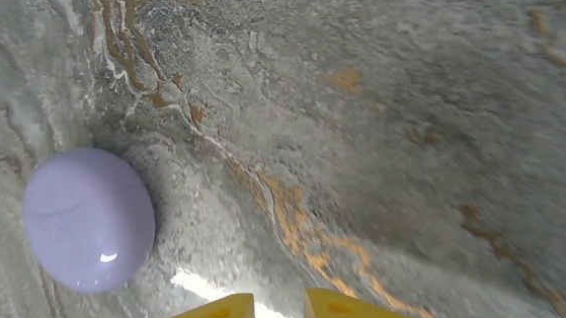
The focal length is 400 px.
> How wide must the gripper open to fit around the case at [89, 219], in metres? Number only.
0.044
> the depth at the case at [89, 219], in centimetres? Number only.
12.3
